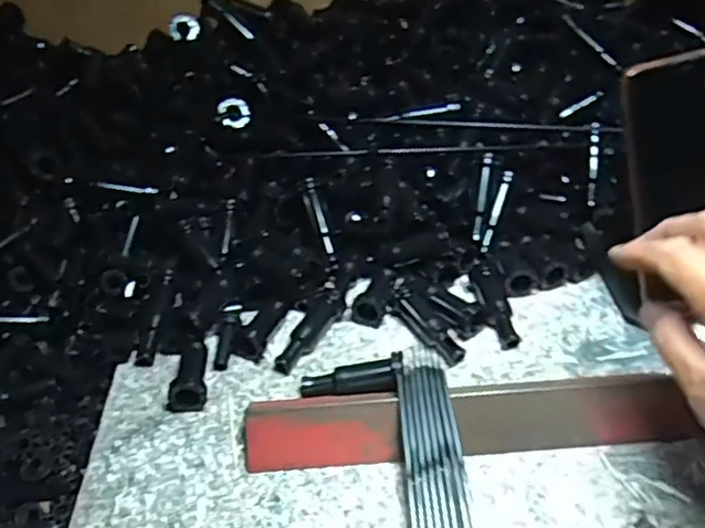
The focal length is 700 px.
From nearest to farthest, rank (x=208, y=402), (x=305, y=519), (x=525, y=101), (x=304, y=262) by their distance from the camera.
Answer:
(x=305, y=519) → (x=208, y=402) → (x=304, y=262) → (x=525, y=101)

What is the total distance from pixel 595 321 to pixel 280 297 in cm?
22.3

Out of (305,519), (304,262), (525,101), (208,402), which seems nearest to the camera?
(305,519)

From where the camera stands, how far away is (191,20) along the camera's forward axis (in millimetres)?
654

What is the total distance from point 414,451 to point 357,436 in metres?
0.037

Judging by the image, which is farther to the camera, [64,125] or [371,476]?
[64,125]

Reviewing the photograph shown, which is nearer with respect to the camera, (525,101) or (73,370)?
(73,370)

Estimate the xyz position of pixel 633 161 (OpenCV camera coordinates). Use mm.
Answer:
(178, -65, 444)

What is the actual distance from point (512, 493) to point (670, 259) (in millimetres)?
156

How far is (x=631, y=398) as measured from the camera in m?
0.418

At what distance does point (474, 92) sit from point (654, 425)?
301 millimetres

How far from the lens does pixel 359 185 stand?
0.527 meters

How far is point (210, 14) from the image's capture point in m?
0.671

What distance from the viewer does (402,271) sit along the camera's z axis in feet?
1.731

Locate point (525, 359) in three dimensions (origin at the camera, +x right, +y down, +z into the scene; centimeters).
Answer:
(11.5, 6.4, 46.8)

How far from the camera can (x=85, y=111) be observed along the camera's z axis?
620 millimetres

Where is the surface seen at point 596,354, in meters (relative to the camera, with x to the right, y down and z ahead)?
(0.163, 0.060, 0.467)

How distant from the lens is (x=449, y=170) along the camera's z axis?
54.2 cm

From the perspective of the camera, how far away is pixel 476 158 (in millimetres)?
535

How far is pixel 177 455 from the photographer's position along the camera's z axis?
418mm

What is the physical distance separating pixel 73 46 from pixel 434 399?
1.672 ft

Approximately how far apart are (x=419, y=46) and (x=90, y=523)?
1.450ft

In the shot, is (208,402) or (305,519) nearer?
(305,519)
